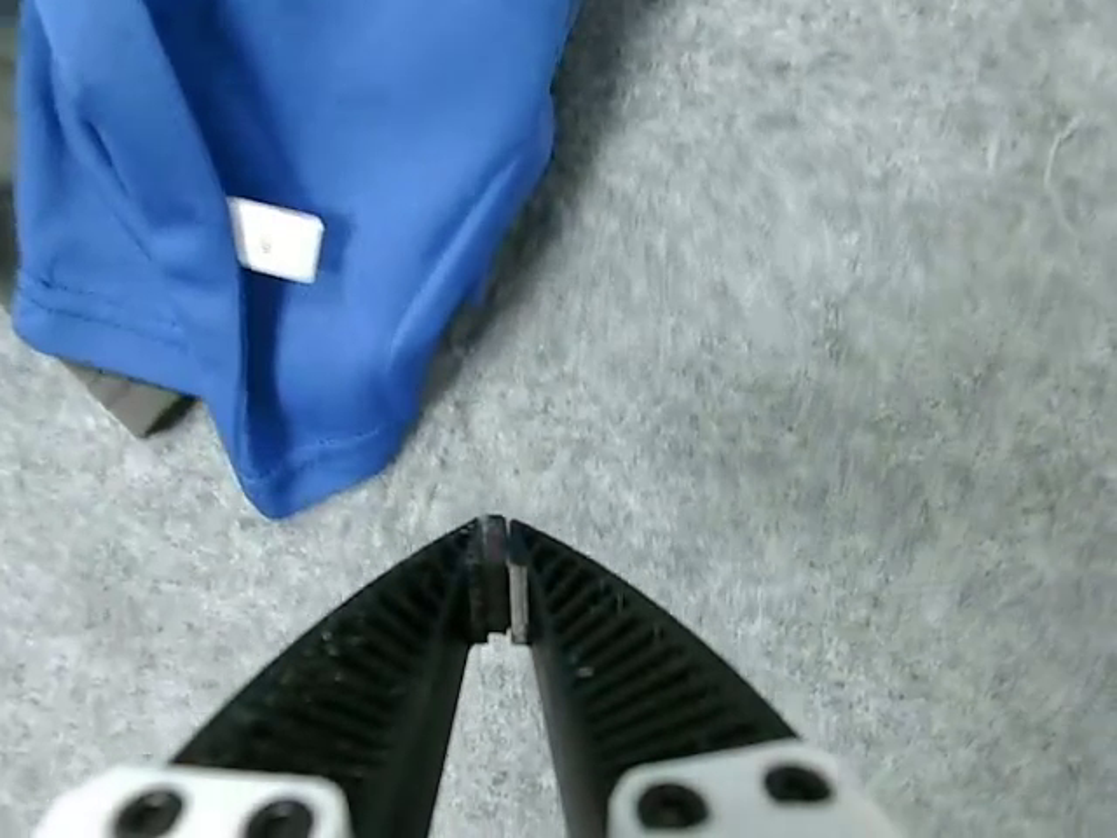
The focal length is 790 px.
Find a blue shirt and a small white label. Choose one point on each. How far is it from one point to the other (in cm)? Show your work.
Blue shirt: pixel (393, 121), depth: about 15.9 cm
Small white label: pixel (276, 240), depth: about 16.1 cm
Offset in the image plane: about 3.3 cm
Depth offset = 16.1 - 15.9 = 0.2 cm
Total distance = sqrt(offset in the image plane^2 + depth offset^2) = sqrt(3.3^2 + 0.2^2) = 3.3 cm
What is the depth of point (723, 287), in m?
0.199
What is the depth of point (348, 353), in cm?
17.6
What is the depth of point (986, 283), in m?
0.197
